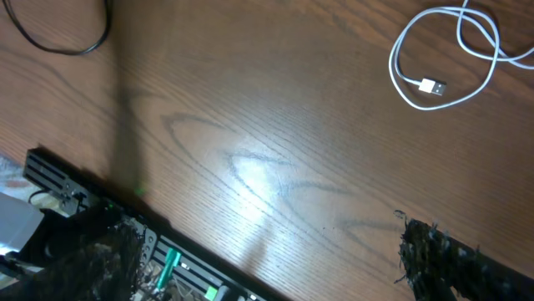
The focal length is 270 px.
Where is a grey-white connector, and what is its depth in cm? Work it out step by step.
Position in the image: (432, 87)
Edges: (420, 83), (444, 89)
Size in the image = √((444 − 420)² + (89 − 83)²) = 25 px
Real size ≈ 2.7 cm
Distance = focal length × real size / size in the image = 270 × 2.7 / 25 = 29.2 cm
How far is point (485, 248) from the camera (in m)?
0.331
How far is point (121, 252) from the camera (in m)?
0.088
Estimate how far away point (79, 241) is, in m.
0.375
